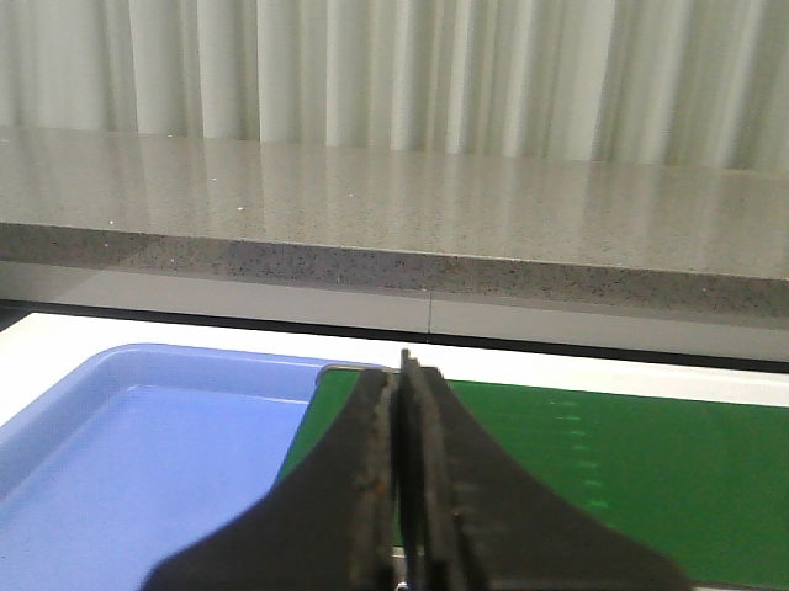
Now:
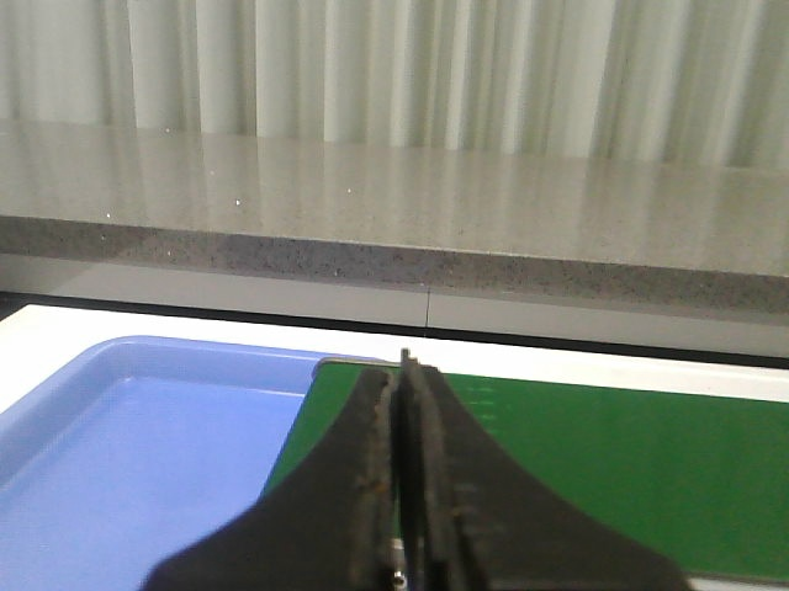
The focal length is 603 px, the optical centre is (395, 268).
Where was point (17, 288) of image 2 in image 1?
[20, 296]
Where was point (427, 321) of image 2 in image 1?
[429, 327]
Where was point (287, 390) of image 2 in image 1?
[291, 398]
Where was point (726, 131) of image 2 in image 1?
[728, 133]
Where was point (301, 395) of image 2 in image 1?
[305, 402]
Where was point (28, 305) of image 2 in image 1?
[32, 314]
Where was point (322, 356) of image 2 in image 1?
[325, 363]
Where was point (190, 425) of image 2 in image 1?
[193, 433]
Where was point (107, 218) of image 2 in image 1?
[111, 225]
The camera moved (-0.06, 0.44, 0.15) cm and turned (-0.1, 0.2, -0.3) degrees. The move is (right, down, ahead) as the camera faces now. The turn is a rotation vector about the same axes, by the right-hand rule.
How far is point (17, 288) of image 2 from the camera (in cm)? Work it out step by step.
In image 1: (20, 296)
Lens distortion: small
With the camera's turn undone = (20, 296) rotated by (0.1, -0.2, 0.3) degrees = (17, 293)
Shift in y = 293 - 288 = 5 px, too small to triangulate
Depth by eye ≈ 63.1 cm
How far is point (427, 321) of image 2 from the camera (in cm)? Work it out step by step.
In image 1: (429, 327)
Lens distortion: small
With the camera's turn undone = (429, 327) rotated by (0.1, -0.2, 0.3) degrees = (427, 326)
Shift in y = 326 - 321 = 5 px, too small to triangulate
Depth by eye ≈ 61.1 cm
